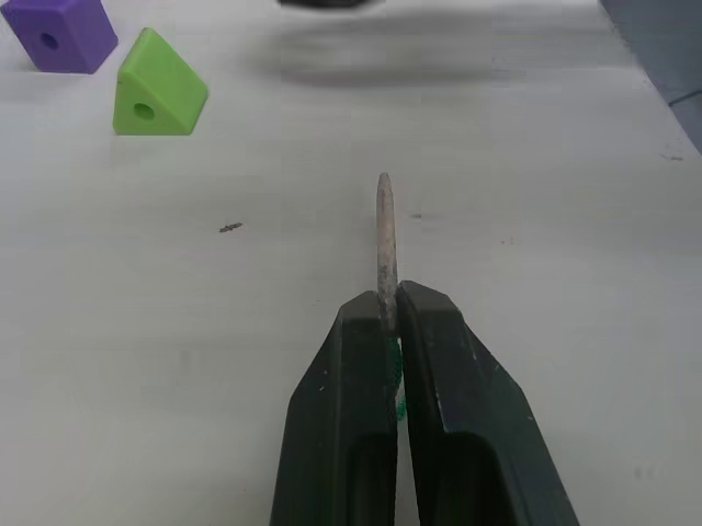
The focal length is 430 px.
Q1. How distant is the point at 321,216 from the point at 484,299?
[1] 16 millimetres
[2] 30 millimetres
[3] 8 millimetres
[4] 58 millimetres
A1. 4

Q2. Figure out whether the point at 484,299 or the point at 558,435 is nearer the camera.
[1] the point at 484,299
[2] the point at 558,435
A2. 2

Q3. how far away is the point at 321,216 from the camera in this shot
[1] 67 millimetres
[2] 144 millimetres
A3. 2

